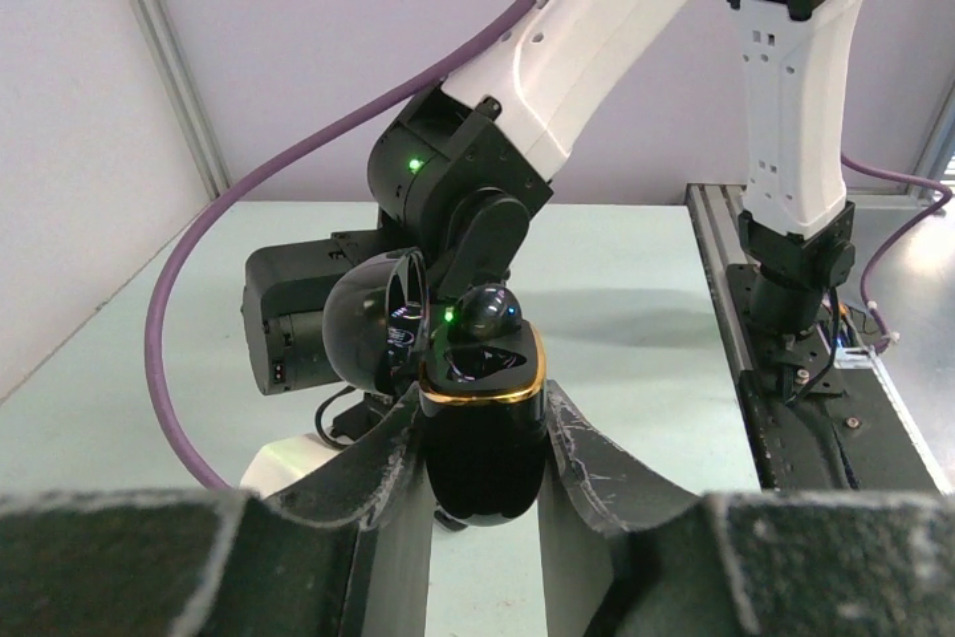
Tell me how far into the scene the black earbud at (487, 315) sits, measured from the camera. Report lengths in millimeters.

97 mm.

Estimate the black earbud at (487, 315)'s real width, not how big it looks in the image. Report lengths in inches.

0.5 in.

